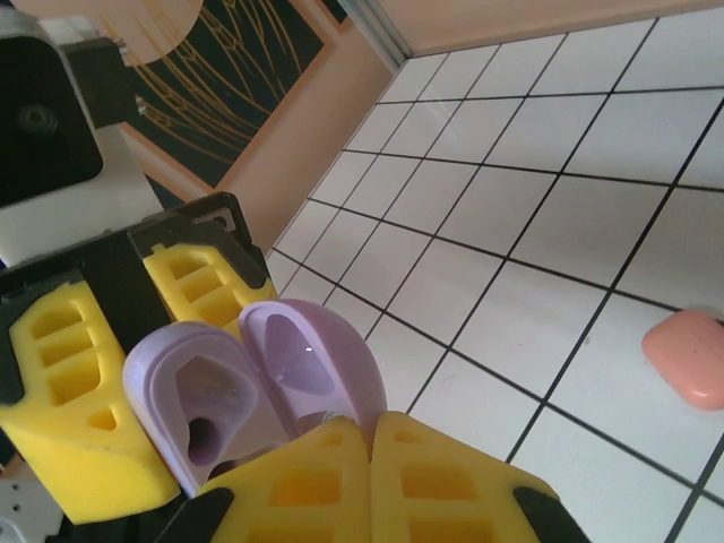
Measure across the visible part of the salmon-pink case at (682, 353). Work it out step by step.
Physical span ≈ 5.5 cm
Opposite edges: (682, 310), (682, 397)
Span in pixels = 397 - 310 = 87 px
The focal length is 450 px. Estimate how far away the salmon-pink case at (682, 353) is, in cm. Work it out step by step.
Distance = focal length · physical span / span in pixels = 450 · 5.5 / 87 = 28.4 cm
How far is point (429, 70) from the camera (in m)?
0.699
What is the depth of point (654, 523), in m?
0.254
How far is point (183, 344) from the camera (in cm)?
8.0
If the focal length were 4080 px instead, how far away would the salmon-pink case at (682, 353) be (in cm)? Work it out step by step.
Distance = focal length · physical span / span in pixels = 4080 · 5.5 / 87 = 257.9 cm
